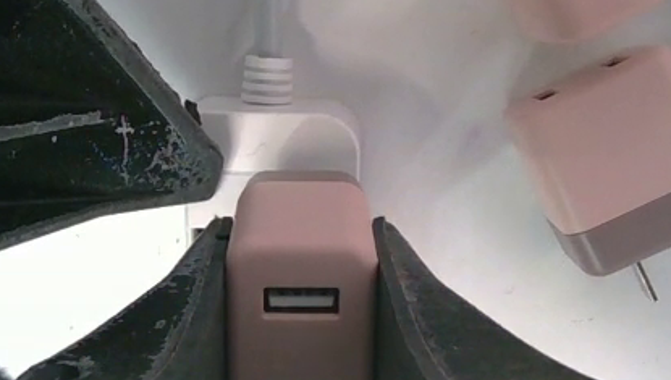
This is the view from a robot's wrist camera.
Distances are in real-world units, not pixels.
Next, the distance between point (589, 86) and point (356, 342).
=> 3.3 in.
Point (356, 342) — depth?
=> 4.5 in.
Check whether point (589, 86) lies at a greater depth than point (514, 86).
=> No.
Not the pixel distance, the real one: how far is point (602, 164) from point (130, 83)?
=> 4.1 in.
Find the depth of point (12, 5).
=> 4.1 in.
